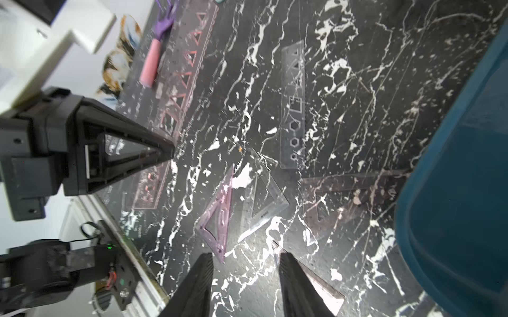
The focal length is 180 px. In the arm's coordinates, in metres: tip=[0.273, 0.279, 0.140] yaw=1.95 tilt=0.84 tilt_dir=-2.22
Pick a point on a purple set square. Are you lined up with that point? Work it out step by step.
Purple set square: pixel (225, 214)
Where the gripper would land if lowered vertically: (304, 232)
Offset right in the picture ≈ -0.113 m
Offset up in the picture ≈ 0.015 m
Picture right, in the arm's axes = (cos(yaw), sin(yaw)) = (cos(1.95), sin(1.95)) = (-0.370, 0.929)
Picture up, in the arm's axes = (-sin(yaw), cos(yaw)) = (-0.929, -0.370)
Move = offset right × picture right + offset up × picture up = -0.113 × (-0.370, 0.929) + 0.015 × (-0.929, -0.370) = (0.028, -0.111) m
New position = tip + move = (0.273, 0.279) + (0.028, -0.111) = (0.301, 0.168) m
Distance to move = √(0.028² + (-0.111)²) = 0.114 m
Lined up (within 0.02 m)? 0.114 ≥ 0.02, so no
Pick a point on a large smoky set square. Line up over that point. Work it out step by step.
Large smoky set square: pixel (357, 185)
Where the gripper would land if lowered vertically: (304, 232)
Offset right in the picture ≈ 0.057 m
Offset up in the picture ≈ 0.047 m
Picture right, in the arm's axes = (cos(yaw), sin(yaw)) = (cos(1.95), sin(1.95)) = (-0.370, 0.929)
Picture up, in the arm's axes = (-sin(yaw), cos(yaw)) = (-0.929, -0.370)
Move = offset right × picture right + offset up × picture up = 0.057 × (-0.370, 0.929) + 0.047 × (-0.929, -0.370) = (-0.065, 0.036) m
New position = tip + move = (0.273, 0.279) + (-0.065, 0.036) = (0.208, 0.315) m
Distance to move = √((-0.065)² + 0.036²) = 0.074 m
Already lined up (within 0.02 m)? 0.074 ≥ 0.02, so no
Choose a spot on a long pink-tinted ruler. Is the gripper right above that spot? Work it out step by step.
Long pink-tinted ruler: pixel (186, 60)
Where the gripper would land if lowered vertically: (304, 232)
Offset right in the picture ≈ -0.219 m
Offset up in the picture ≈ 0.301 m
Picture right, in the arm's axes = (cos(yaw), sin(yaw)) = (cos(1.95), sin(1.95)) = (-0.370, 0.929)
Picture up, in the arm's axes = (-sin(yaw), cos(yaw)) = (-0.929, -0.370)
Move = offset right × picture right + offset up × picture up = -0.219 × (-0.370, 0.929) + 0.301 × (-0.929, -0.370) = (-0.199, -0.315) m
New position = tip + move = (0.273, 0.279) + (-0.199, -0.315) = (0.074, -0.036) m
Distance to move = √((-0.199)² + (-0.315)²) = 0.373 m
Lined up (within 0.02 m)? 0.373 ≥ 0.02, so no
